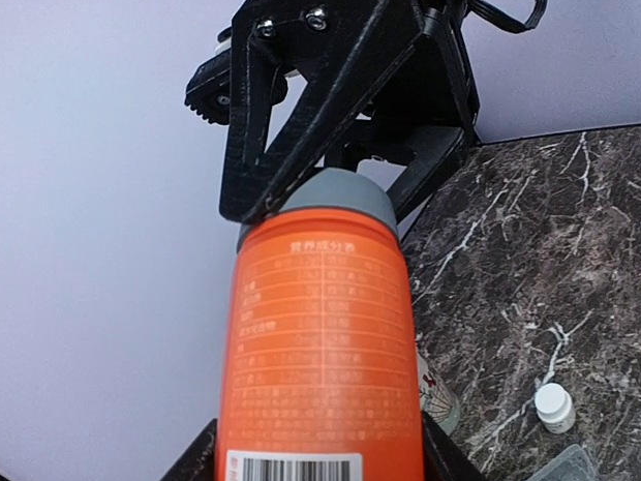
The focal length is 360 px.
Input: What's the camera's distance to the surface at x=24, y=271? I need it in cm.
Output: Depth: 39.9 centimeters.
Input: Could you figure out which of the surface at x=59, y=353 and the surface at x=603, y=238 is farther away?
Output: Looks like the surface at x=59, y=353.
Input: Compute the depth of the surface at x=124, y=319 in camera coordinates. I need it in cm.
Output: About 47.8 centimeters.
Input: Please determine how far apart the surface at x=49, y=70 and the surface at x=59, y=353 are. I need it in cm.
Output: Roughly 43.9 centimeters in a straight line.
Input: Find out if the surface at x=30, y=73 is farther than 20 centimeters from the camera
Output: yes
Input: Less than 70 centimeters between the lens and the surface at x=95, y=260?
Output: yes
